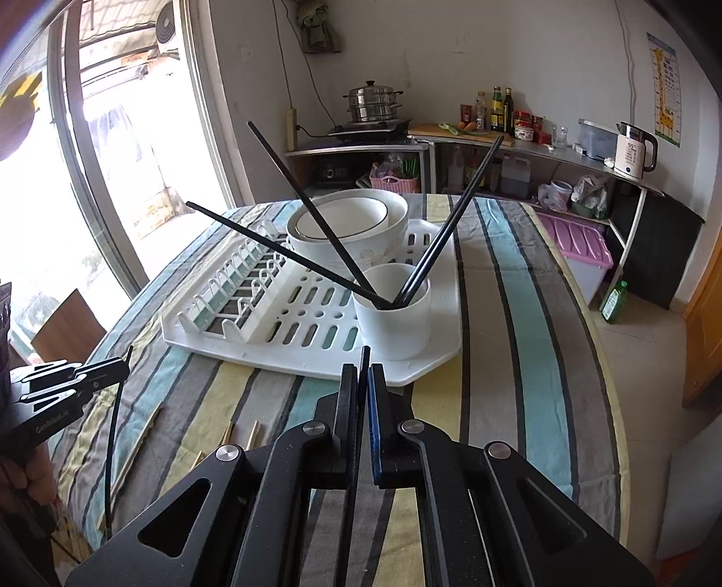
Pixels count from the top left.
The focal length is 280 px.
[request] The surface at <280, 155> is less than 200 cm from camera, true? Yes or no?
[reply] Yes.
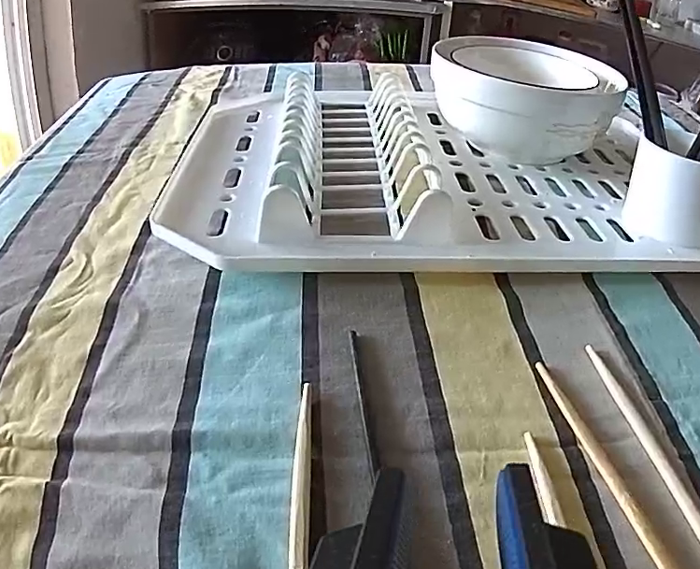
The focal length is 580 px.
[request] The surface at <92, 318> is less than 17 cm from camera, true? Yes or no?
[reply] No.
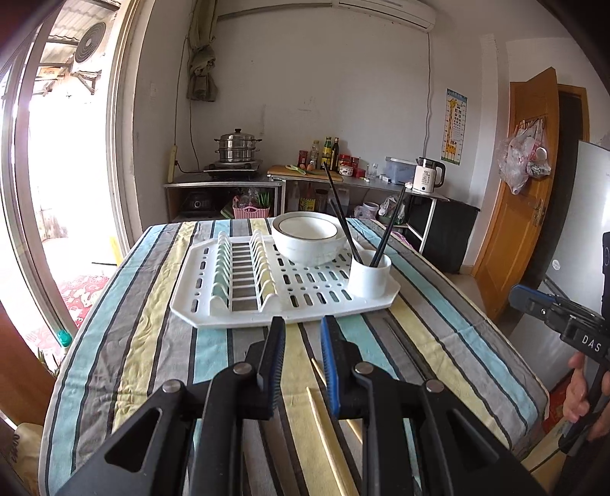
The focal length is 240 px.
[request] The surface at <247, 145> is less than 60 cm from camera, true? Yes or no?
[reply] No.
